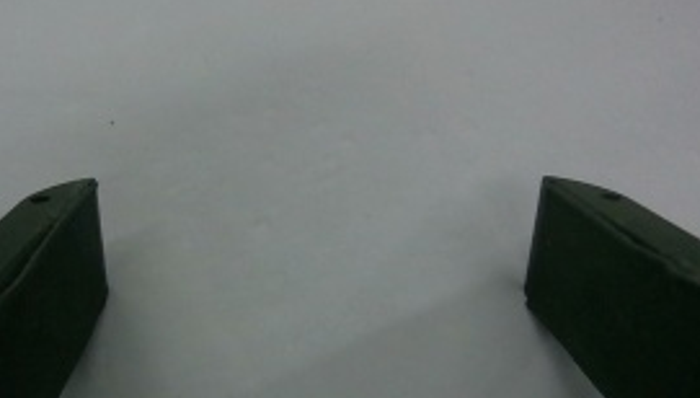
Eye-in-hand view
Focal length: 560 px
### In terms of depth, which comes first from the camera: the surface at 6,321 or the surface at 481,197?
The surface at 6,321

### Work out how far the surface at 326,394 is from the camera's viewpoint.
11.0cm

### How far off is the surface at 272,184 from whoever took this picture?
12.4cm

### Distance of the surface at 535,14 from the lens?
15.6cm

